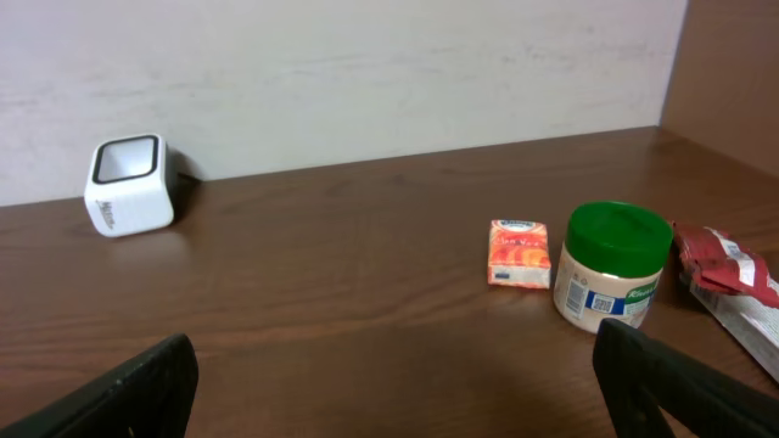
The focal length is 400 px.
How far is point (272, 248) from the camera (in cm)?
42.7
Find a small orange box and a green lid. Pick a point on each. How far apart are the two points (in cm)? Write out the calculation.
Small orange box: at (520, 253), depth ≈ 34.6 cm
Green lid: at (612, 265), depth ≈ 26.7 cm
Difference across the image ≈ 3.7 cm
Depth difference = 34.6 − 26.7 = 7.9 cm
Straight-line distance = √(difference across the image² + depth difference²) = √(3.7² + 7.9²) = 8.7 cm
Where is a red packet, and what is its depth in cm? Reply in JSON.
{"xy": [728, 263], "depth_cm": 27.5}
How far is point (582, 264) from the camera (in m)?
0.283
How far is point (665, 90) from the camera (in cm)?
62.1
